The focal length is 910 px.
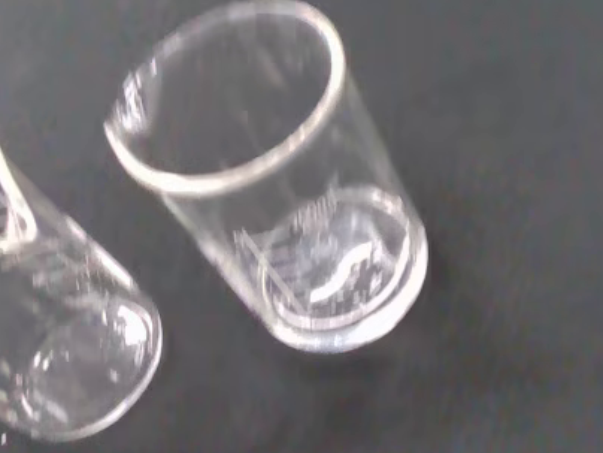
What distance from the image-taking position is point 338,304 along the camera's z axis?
277mm

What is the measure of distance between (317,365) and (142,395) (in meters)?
0.063

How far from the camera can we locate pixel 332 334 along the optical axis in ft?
0.946

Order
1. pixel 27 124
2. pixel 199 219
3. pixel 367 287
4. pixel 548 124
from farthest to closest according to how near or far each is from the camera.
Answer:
pixel 27 124 → pixel 548 124 → pixel 367 287 → pixel 199 219

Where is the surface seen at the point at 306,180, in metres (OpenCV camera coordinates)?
(0.001, -0.012, 0.233)

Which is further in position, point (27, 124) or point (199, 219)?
point (27, 124)

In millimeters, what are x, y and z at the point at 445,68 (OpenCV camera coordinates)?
(56, -62, 354)

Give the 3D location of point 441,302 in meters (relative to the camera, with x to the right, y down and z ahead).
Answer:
(0.045, 0.025, 0.293)

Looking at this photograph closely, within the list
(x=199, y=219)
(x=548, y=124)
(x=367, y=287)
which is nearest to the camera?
(x=199, y=219)

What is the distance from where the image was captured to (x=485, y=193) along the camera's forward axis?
311 millimetres

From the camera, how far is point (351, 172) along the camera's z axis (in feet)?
0.802

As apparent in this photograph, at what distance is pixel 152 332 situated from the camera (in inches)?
12.83

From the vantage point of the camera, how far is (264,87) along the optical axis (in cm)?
27.2

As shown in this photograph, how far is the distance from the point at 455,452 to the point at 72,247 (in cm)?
13.3

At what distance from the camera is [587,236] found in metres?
0.287

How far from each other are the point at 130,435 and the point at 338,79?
148 mm

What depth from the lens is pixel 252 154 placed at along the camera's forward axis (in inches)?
11.18

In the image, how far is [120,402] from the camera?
0.314 meters

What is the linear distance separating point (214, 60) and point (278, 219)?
2.29 inches

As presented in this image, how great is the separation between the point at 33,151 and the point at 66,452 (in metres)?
0.155

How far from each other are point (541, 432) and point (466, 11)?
184 millimetres
